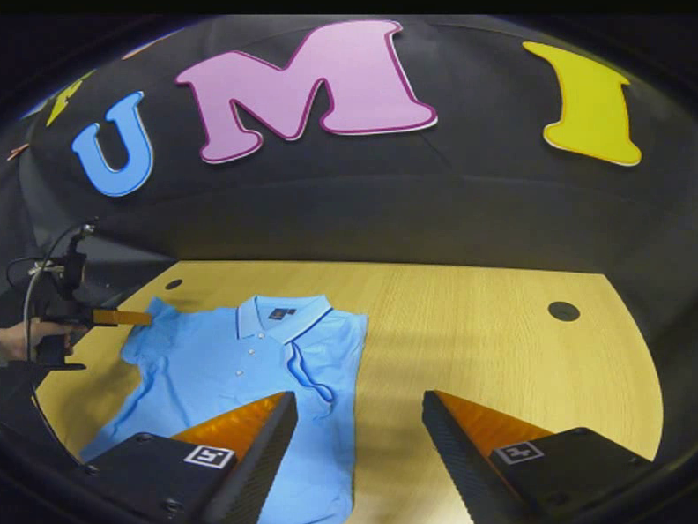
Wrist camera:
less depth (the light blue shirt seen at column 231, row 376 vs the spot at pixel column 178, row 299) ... the light blue shirt seen at column 231, row 376
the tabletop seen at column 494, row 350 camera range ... 318 millimeters
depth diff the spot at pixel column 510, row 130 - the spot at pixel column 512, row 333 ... -67 millimeters
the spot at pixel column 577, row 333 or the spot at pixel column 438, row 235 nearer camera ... the spot at pixel column 577, row 333
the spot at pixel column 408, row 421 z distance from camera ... 247 millimeters
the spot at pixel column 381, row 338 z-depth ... 376 millimeters
